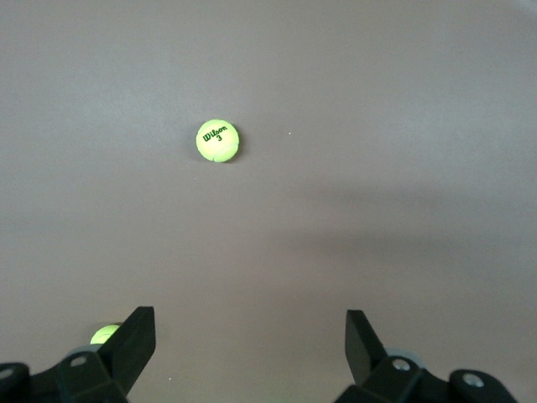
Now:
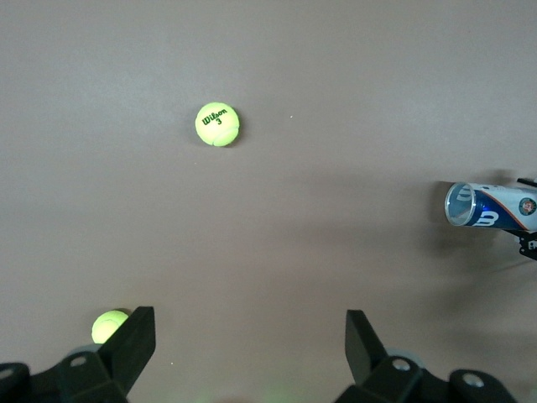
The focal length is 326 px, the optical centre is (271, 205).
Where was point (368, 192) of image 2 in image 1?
[365, 207]
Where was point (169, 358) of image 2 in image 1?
[168, 373]
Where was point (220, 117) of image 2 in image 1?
[220, 134]
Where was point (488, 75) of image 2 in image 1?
[480, 93]
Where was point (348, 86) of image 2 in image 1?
[345, 104]
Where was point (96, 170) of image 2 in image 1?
[97, 185]
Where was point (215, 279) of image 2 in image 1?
[214, 292]
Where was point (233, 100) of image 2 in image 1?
[233, 117]
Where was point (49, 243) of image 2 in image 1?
[49, 256]
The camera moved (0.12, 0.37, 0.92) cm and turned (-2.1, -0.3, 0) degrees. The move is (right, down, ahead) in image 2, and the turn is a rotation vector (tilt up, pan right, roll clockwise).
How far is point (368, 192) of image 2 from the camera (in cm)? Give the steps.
In image 1: (365, 207)
Lens distortion: small
Corrected for the turn = (365, 207) rotated by (2.1, 0.3, 0) degrees = (367, 195)
Parallax in y = 195 - 192 = 3 px, too small to triangulate
Depth by eye ≈ 58.5 cm
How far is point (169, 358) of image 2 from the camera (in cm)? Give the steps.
In image 1: (168, 373)
Lens distortion: small
Corrected for the turn = (168, 373) rotated by (2.1, 0.3, 0) degrees = (172, 358)
Parallax in x = 172 - 169 = 3 px, too small to triangulate
Depth by eye ≈ 64.8 cm
